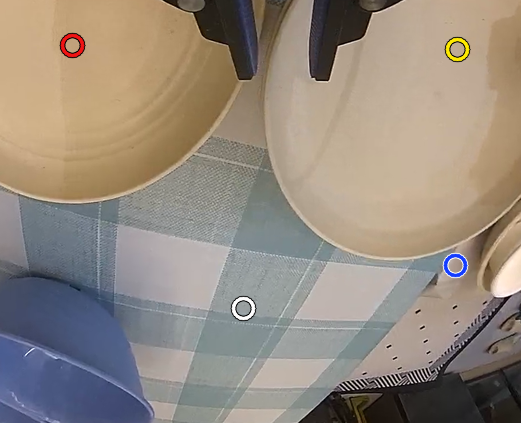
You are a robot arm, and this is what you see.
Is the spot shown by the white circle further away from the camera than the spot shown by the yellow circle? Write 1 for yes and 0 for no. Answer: 1
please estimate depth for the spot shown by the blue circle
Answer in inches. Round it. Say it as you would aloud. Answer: Eighteen inches
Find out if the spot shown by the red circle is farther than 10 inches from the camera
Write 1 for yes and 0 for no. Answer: 0
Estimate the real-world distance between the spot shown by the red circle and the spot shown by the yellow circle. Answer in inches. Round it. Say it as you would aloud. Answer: Nine inches
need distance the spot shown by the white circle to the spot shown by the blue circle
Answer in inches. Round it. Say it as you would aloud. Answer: Thirteen inches
